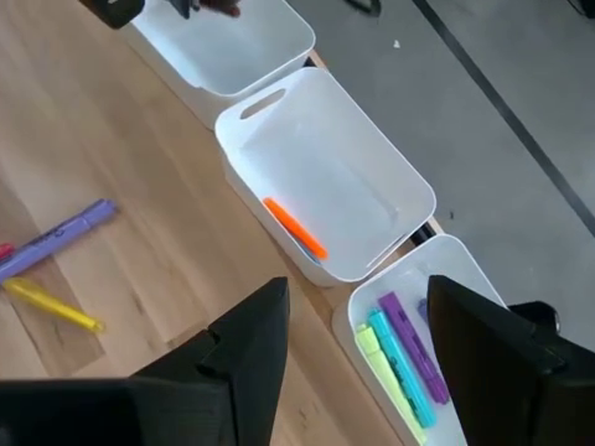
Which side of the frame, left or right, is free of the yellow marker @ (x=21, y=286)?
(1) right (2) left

1

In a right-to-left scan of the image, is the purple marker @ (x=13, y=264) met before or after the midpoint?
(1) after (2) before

1

